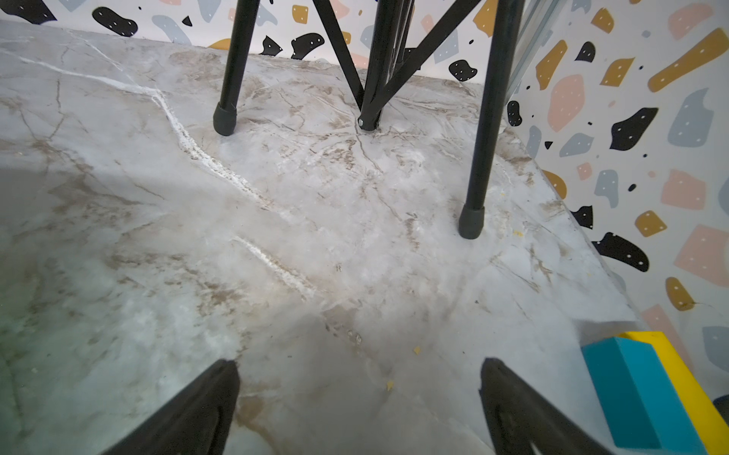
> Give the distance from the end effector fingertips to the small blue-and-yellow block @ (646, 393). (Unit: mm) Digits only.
162
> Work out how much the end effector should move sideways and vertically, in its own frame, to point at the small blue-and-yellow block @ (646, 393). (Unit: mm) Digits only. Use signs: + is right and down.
[153, 48]
